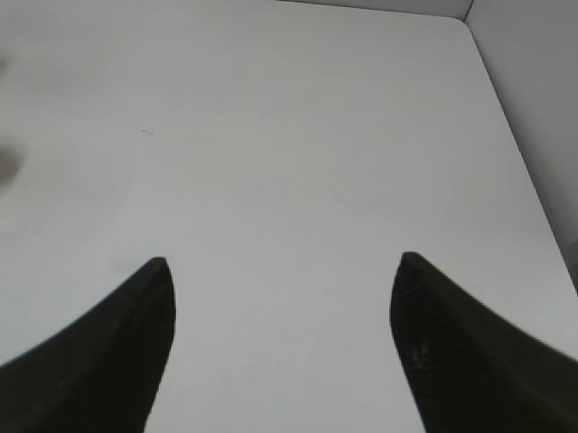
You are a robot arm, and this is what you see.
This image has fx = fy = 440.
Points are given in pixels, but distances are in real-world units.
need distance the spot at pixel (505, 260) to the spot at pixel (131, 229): 0.324 metres
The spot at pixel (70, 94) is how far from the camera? 0.470 metres
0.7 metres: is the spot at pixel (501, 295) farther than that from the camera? no
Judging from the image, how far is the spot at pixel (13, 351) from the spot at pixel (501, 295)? 0.375 metres
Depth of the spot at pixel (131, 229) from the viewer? 0.381 metres
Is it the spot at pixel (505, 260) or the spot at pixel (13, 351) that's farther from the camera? the spot at pixel (505, 260)
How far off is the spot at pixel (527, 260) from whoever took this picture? 0.389 metres
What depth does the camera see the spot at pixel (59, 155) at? 0.421 metres
